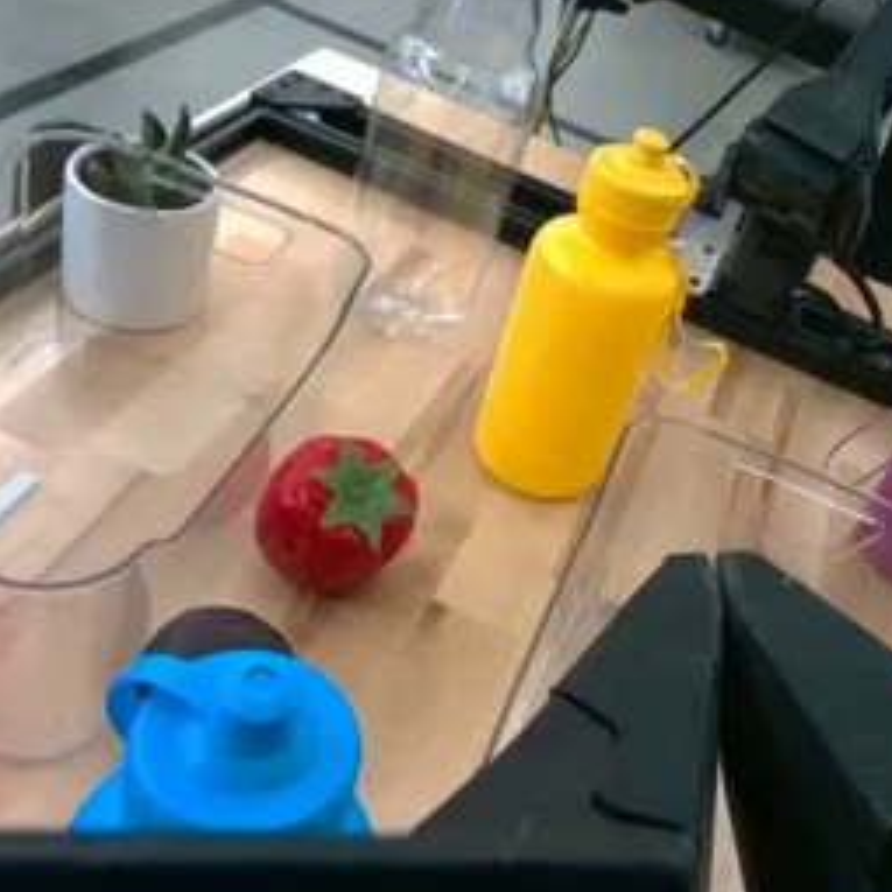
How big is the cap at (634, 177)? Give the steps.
Real size ≈ 5.0 cm
Edges: (588, 162), (694, 198)
Size in pixels = √((694 − 588)² + (198 − 162)²) = 112 px
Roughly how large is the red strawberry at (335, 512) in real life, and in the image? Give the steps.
Real size ≈ 6.6 cm
Edges: (277, 571), (391, 457)
Size in pixels = √((391 − 277)² + (571 − 457)²) = 161 px
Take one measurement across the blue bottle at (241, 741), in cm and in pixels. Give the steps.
Real size ≈ 4.6 cm
Edges: (125, 740), (359, 744)
Size in pixels = √((359 − 125)² + (744 − 740)²) = 234 px
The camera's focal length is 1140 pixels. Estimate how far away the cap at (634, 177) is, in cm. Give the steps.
Distance from the camera = focal length × real size / size in pixels = 1140 × 5.0 / 112 = 50.9 cm
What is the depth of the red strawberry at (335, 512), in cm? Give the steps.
Distance from the camera = focal length × real size / size in pixels = 1140 × 6.6 / 161 = 46.7 cm
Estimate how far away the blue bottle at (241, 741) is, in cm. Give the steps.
Distance from the camera = focal length × real size / size in pixels = 1140 × 4.6 / 234 = 22.4 cm
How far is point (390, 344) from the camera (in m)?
0.656
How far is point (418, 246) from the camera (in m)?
0.621
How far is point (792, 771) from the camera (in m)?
0.078
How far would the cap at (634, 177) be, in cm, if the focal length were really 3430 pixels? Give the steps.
Distance from the camera = focal length × real size / size in pixels = 3430 × 5.0 / 112 = 153.1 cm
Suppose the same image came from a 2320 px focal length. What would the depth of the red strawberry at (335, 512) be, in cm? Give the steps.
Distance from the camera = focal length × real size / size in pixels = 2320 × 6.6 / 161 = 95.1 cm
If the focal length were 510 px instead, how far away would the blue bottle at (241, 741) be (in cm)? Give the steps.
Distance from the camera = focal length × real size / size in pixels = 510 × 4.6 / 234 = 10.0 cm
